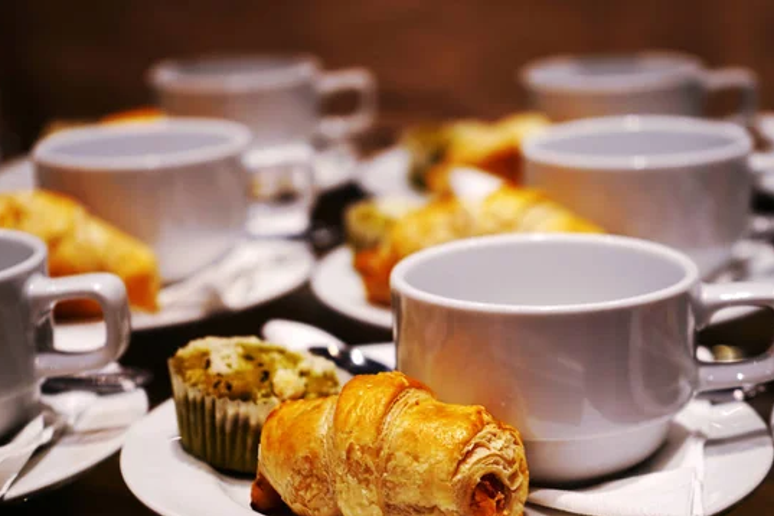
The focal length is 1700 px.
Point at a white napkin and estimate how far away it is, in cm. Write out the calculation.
Location: (647, 487)
Edge pixels: (532, 503), (704, 461)
Apparent size = sqrt((704 - 532)^2 + (503 - 461)^2) = 177 px
True size ≈ 4.9 cm
Depth = focal length * true size / apparent size = 1700 * 4.9 / 177 = 47.1 cm
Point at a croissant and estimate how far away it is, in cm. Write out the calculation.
Location: (392, 461)
Edge pixels: (260, 450), (528, 479)
Apparent size = sqrt((528 - 260)^2 + (479 - 450)^2) = 270 px
True size ≈ 7.3 cm
Depth = focal length * true size / apparent size = 1700 * 7.3 / 270 = 46.0 cm
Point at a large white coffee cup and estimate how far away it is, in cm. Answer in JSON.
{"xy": [572, 340], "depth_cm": 48.0}
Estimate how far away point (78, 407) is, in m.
0.56
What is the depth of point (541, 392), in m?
0.48
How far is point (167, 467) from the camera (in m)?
0.50
